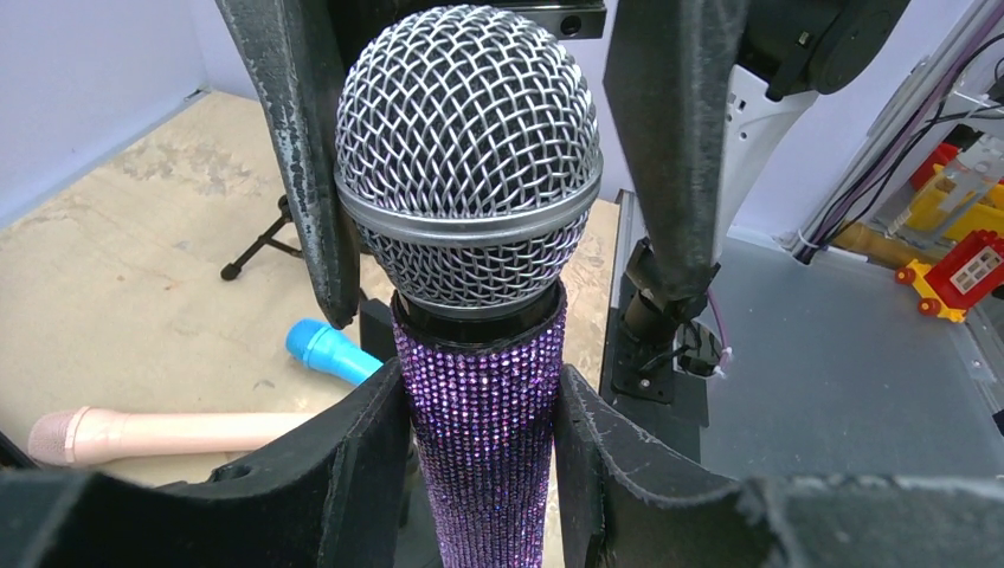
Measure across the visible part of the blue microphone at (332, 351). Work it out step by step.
Physical size ≈ 4.2 cm
Edge pixels: (318, 370), (345, 335)
Apparent size = √((345 − 318)² + (370 − 335)²) = 44 px
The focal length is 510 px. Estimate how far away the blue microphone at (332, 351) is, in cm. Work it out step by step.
Distance = focal length × physical size ÷ apparent size = 510 × 4.2 ÷ 44 = 48.7 cm
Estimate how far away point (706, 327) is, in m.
0.661
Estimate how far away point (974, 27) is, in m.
0.565
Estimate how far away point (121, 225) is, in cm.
60.8
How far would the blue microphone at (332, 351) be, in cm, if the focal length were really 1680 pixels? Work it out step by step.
Distance = focal length × physical size ÷ apparent size = 1680 × 4.2 ÷ 44 = 160.4 cm
